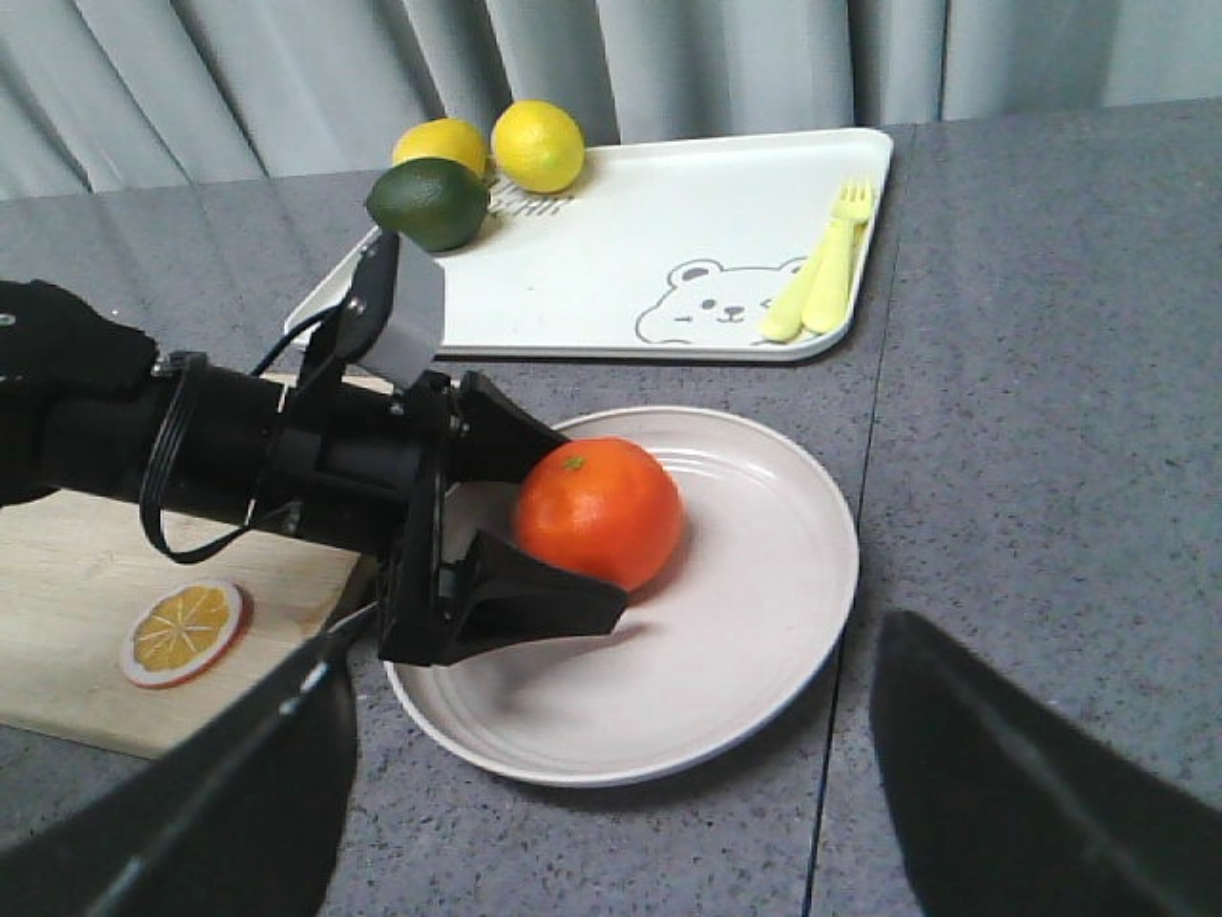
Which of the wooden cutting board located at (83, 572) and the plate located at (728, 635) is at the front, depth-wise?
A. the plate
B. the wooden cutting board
A
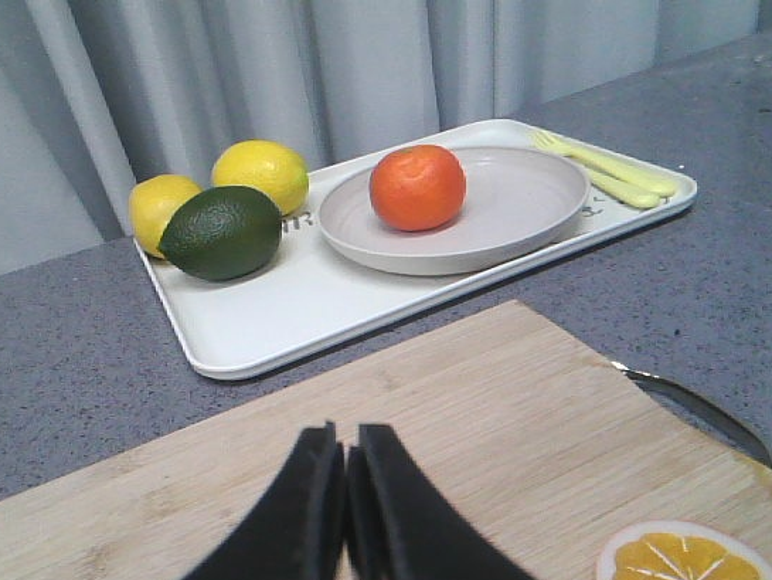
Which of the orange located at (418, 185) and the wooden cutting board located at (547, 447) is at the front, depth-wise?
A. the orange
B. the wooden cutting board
B
